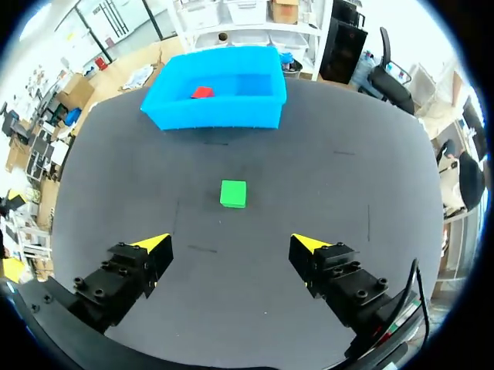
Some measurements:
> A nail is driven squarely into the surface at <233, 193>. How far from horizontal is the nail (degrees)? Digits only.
89
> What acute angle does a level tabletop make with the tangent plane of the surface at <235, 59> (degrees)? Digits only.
85
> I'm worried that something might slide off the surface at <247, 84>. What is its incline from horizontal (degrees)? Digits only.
2
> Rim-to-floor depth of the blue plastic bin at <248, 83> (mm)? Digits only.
68
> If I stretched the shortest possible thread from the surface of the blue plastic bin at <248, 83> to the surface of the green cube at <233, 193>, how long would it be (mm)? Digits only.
95
